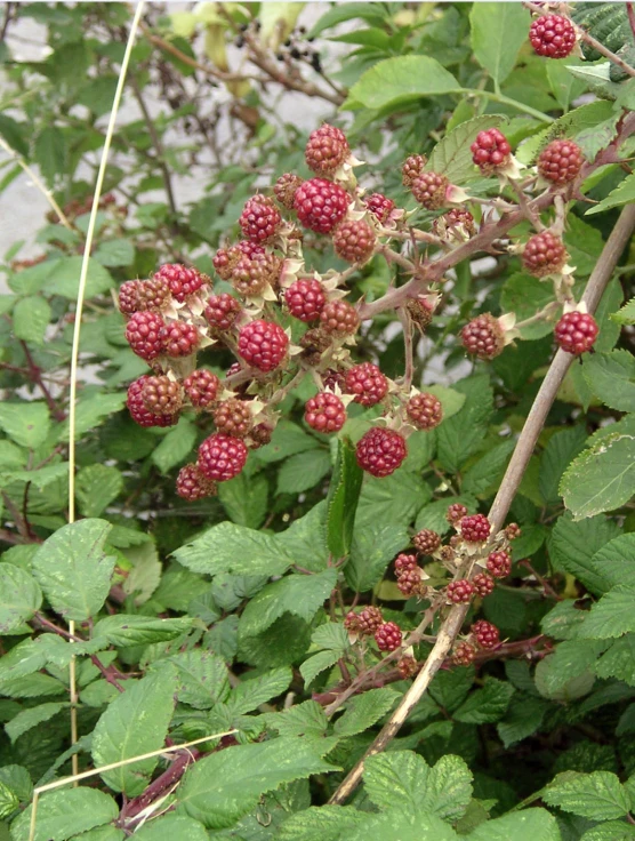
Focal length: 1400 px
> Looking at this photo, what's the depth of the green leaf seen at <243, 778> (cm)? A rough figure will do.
around 41 cm
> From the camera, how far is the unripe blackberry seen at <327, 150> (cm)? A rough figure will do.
around 43 cm
